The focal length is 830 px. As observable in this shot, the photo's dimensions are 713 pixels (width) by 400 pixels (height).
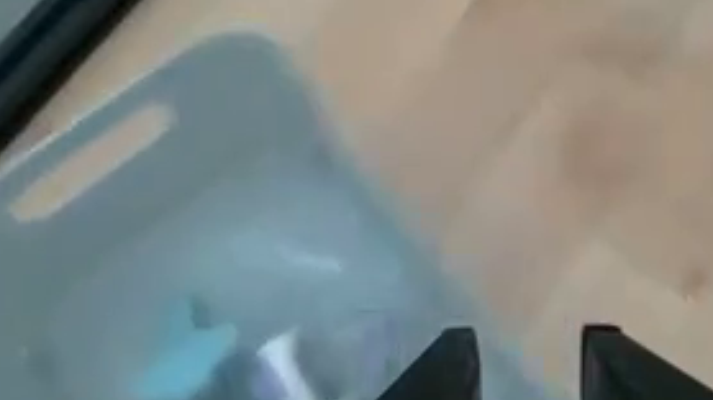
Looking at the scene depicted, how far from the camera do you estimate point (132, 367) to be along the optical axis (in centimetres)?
30.4

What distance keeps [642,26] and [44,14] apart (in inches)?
9.29

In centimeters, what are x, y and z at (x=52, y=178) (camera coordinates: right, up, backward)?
(-9.7, 0.7, -27.9)

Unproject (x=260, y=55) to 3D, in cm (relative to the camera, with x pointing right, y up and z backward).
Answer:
(-2.8, 4.4, -25.7)

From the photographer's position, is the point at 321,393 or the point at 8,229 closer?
the point at 8,229

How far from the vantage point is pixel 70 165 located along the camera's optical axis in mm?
286

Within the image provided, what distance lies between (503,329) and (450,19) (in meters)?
0.127

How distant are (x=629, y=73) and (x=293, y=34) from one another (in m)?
0.135

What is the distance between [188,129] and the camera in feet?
0.923

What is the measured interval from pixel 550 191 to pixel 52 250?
0.577ft

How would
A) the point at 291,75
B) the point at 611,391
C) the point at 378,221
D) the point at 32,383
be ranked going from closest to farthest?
the point at 611,391
the point at 291,75
the point at 32,383
the point at 378,221

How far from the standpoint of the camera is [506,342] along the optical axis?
292 mm

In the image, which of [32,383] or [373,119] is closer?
[32,383]

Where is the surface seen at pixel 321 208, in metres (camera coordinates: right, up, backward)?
(-0.012, -0.003, -0.316)

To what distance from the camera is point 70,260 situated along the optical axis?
0.297 meters

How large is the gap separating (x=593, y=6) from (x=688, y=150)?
0.071 metres

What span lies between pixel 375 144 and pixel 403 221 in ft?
0.151

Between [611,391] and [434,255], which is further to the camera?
[434,255]

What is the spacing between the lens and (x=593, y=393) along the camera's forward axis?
0.306 ft

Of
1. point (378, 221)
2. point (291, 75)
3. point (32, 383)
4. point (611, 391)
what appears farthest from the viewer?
point (378, 221)

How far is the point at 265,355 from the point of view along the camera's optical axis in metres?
0.303

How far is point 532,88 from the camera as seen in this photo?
0.324 metres

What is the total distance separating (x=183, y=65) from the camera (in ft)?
0.837
